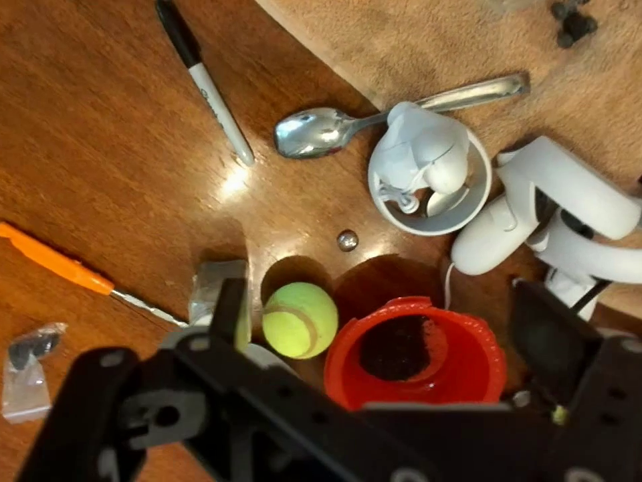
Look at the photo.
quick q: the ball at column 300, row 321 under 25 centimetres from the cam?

no

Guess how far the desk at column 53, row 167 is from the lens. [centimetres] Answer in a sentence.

The desk at column 53, row 167 has a depth from the camera of 38.1 centimetres.

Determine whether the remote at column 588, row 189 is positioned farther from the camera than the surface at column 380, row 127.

no

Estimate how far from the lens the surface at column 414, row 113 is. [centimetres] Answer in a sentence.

In this image, the depth of the surface at column 414, row 113 is roughly 35.7 centimetres.

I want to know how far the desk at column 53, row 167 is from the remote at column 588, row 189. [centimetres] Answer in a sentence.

A straight line from the desk at column 53, row 167 to the remote at column 588, row 189 would be 39.7 centimetres long.

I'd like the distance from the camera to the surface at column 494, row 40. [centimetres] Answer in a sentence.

The surface at column 494, row 40 has a depth from the camera of 38.9 centimetres.

